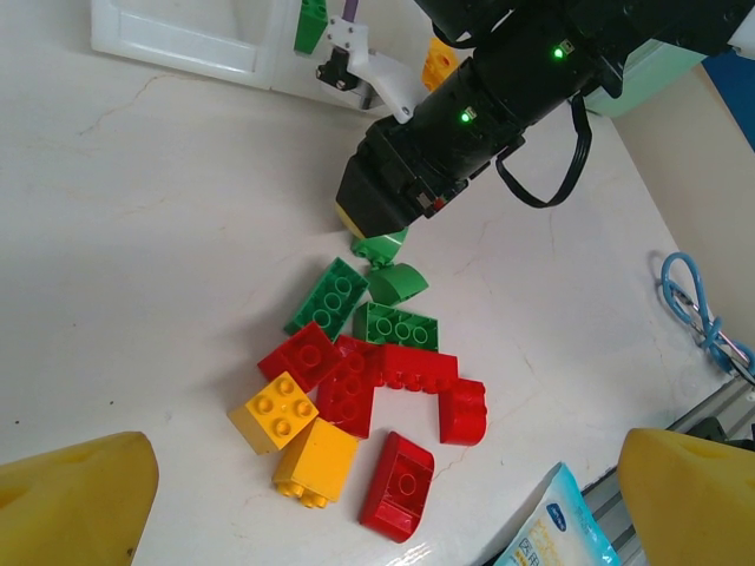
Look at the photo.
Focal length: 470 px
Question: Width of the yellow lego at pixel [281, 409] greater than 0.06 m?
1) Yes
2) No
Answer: 2)

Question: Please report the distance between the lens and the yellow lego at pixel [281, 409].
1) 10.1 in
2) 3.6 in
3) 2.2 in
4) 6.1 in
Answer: 1)

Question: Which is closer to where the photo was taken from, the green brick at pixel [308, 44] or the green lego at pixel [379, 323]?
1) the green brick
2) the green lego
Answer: 2)

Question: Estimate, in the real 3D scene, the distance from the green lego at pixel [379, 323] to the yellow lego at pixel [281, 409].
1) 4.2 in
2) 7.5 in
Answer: 1)

